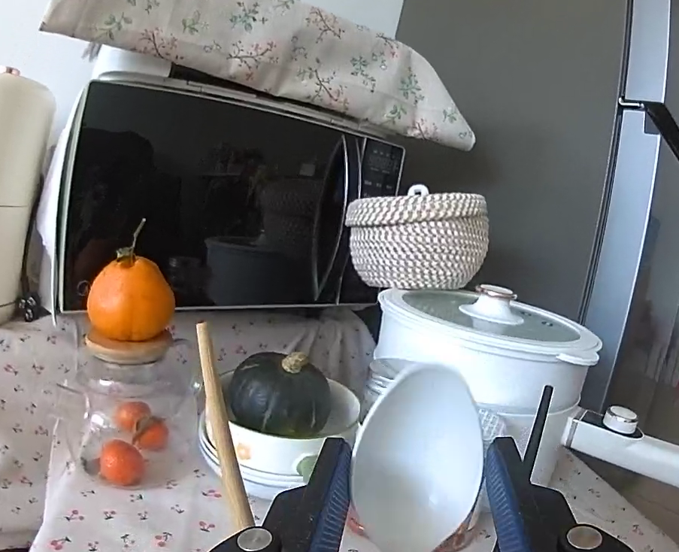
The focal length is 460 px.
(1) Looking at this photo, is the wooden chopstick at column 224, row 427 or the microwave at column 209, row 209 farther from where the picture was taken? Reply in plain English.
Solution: The microwave is further away.
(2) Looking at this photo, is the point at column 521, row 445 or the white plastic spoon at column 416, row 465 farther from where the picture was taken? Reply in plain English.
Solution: The point at column 521, row 445 is further away.
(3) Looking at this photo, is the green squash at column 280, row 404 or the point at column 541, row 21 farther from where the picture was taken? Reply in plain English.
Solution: The point at column 541, row 21 is further away.
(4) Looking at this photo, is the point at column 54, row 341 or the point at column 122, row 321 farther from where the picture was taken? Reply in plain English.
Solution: The point at column 54, row 341 is further away.
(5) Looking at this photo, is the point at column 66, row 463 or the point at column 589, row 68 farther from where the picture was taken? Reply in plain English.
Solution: The point at column 589, row 68 is further away.
